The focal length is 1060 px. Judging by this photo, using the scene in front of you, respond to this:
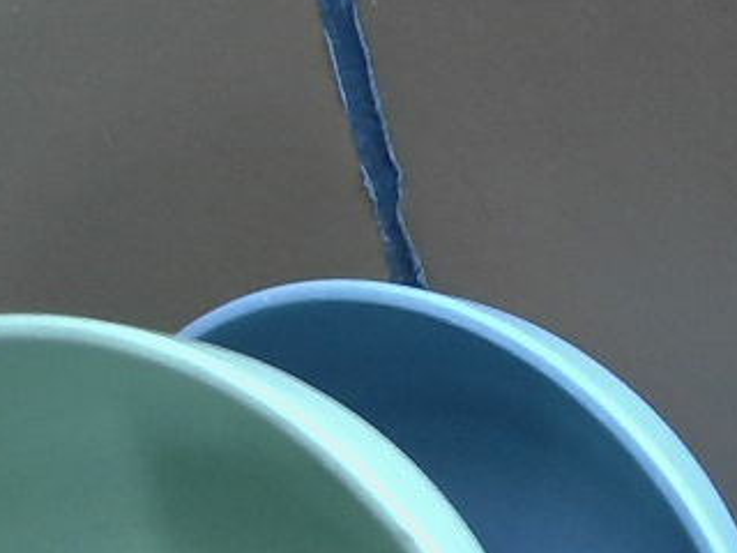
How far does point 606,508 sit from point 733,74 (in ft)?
0.274

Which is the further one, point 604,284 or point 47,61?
point 47,61

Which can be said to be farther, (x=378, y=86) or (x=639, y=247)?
(x=378, y=86)

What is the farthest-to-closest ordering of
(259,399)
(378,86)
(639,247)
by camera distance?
(378,86) > (639,247) > (259,399)

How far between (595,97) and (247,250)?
3.64 inches

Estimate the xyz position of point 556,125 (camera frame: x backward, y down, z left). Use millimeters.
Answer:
(-210, -30, -38)

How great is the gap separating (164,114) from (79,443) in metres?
0.098

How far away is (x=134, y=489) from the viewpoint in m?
0.198

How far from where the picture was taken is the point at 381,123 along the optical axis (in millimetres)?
232

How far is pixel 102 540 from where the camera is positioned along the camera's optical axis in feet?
0.669

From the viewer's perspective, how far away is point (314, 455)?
6.96 inches

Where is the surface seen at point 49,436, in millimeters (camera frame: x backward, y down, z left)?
(-193, 28, 55)

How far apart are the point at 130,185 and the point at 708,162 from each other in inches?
5.73

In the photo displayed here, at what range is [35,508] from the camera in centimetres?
20.1

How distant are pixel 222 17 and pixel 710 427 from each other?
0.472ft

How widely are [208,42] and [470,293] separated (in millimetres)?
90

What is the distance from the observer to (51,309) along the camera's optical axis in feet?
0.952

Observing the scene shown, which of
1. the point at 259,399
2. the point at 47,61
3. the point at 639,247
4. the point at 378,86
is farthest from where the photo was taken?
the point at 47,61

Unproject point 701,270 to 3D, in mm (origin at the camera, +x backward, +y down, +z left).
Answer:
(-198, -1, -63)

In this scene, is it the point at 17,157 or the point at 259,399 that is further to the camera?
the point at 17,157

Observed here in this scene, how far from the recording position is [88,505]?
0.659 ft

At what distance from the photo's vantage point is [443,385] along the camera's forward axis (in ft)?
0.680

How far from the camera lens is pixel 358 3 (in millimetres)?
232
